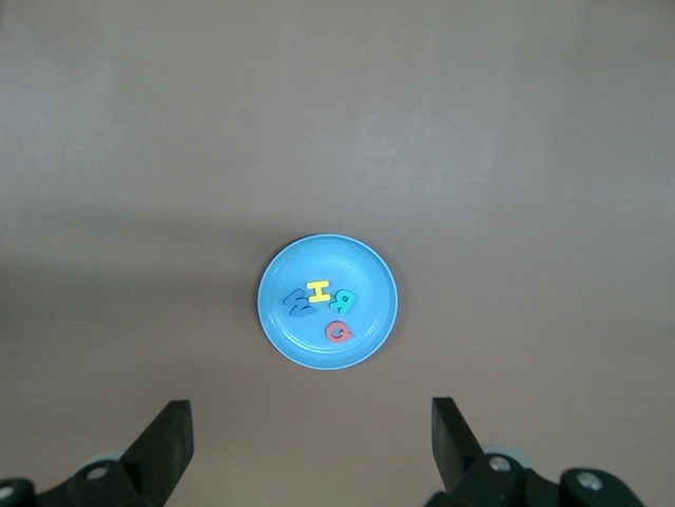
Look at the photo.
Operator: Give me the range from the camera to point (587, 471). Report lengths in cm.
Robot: Somewhere near 9.8 cm.
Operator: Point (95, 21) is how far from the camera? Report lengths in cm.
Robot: Maybe 53.1 cm.
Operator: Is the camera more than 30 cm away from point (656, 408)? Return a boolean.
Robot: true
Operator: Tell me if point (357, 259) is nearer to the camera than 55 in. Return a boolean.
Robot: true
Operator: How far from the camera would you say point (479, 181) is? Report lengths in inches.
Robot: Approximately 22.7 in.
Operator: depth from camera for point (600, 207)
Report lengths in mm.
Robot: It's 586 mm away.
